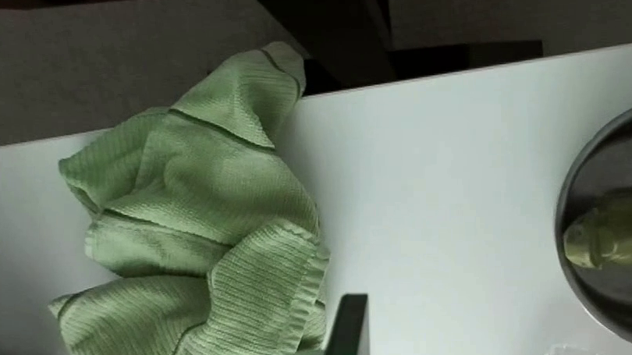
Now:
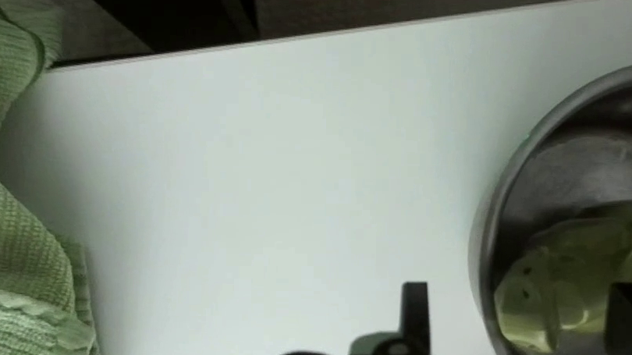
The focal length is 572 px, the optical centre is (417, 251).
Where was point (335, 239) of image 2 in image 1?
[466, 204]
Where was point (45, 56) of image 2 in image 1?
[300, 90]
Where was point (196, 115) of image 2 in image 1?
[384, 125]
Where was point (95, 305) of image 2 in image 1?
[324, 238]
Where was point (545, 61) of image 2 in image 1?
[614, 86]
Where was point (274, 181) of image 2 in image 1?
[430, 166]
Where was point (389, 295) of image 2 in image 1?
[500, 242]
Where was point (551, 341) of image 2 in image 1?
[594, 261]
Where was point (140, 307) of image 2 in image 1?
[346, 242]
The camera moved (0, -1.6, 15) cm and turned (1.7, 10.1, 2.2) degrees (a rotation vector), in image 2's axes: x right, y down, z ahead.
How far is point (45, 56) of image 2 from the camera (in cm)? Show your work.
In image 1: (300, 90)
Lens distortion: small
Corrected for the turn = (300, 90) rotated by (-1.7, -10.1, -2.2) degrees = (185, 107)
Disparity in x = 185 - 45 = 140 px
Pixels from centre = 185 - 417 = -232 px
Depth = (focal length · move right - pixels from centre · move ahead) / disparity = (572 · 0 - (-232) · 15) / 140 = (0 - (-3480)) / 140 = 3480 / 140 = 24.9 cm
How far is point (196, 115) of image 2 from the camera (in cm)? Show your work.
In image 1: (384, 125)
Lens distortion: small
Corrected for the turn = (384, 125) rotated by (-1.7, -10.1, -2.2) degrees = (277, 143)
Disparity in x = 277 - 196 = 81 px
Pixels from centre = 277 - 417 = -140 px
Depth = (focal length · move right - pixels from centre · move ahead) / disparity = (572 · 0 - (-140) · 15) / 81 = (0 - (-2100)) / 81 = 2100 / 81 = 25.9 cm
